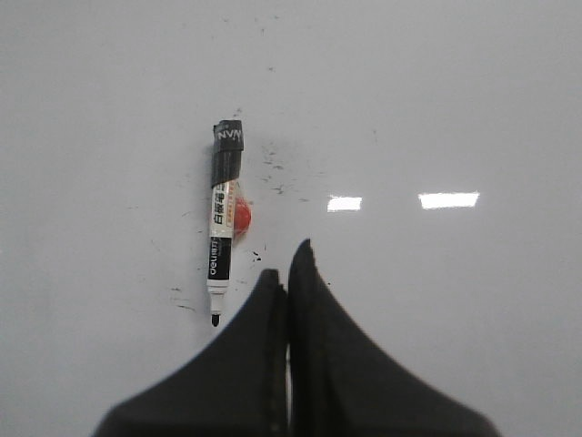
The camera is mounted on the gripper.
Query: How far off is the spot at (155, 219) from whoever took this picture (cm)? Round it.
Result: The camera sees the spot at (155, 219) at a depth of 33 cm.
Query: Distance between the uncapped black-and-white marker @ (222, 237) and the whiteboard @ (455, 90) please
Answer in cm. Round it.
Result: The actual distance between the uncapped black-and-white marker @ (222, 237) and the whiteboard @ (455, 90) is close to 20 cm.
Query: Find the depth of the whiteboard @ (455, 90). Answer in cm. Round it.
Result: The distance between the camera and the whiteboard @ (455, 90) comes out to 33 cm.
